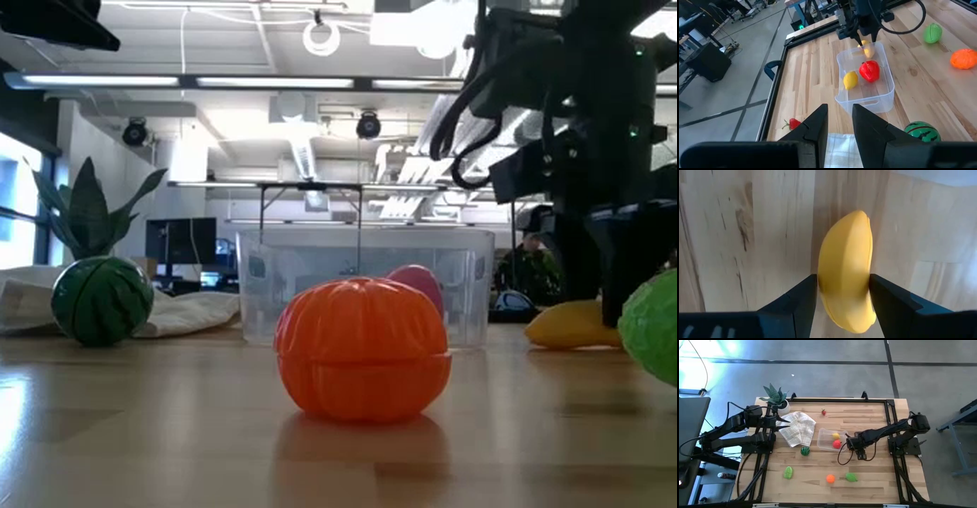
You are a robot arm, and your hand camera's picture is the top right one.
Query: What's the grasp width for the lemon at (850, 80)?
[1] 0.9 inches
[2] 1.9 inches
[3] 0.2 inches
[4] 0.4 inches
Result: [2]
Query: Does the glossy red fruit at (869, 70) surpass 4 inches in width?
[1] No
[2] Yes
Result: [1]
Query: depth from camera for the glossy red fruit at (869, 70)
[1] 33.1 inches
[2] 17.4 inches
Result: [2]
